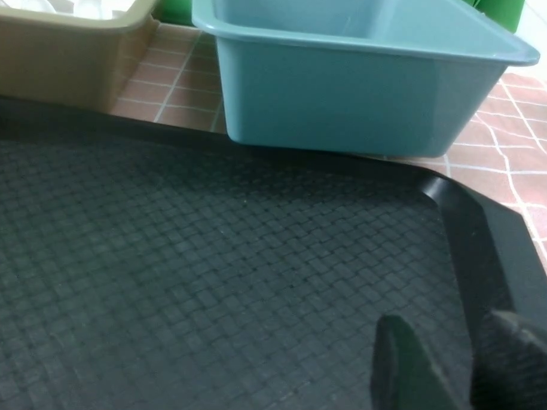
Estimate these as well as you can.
Say the depth of pixel (6, 131). -> Approximately 40.5 centimetres.
Quick one: how much further out is pixel (207, 155) than pixel (3, 311)? -> 14.4 centimetres farther.
I want the one farther from the camera, pixel (268, 106) or pixel (460, 36). -> Pixel (460, 36) is more distant.
What depth would a depth sensor at the camera report for pixel (403, 173)? -> The camera is 41.4 centimetres from pixel (403, 173).
Can you tell how far pixel (511, 82) is from the camera? -> It's 63.0 centimetres away.
Estimate the true distance between pixel (268, 106) and pixel (207, 155). -> Estimated: 6.7 centimetres.
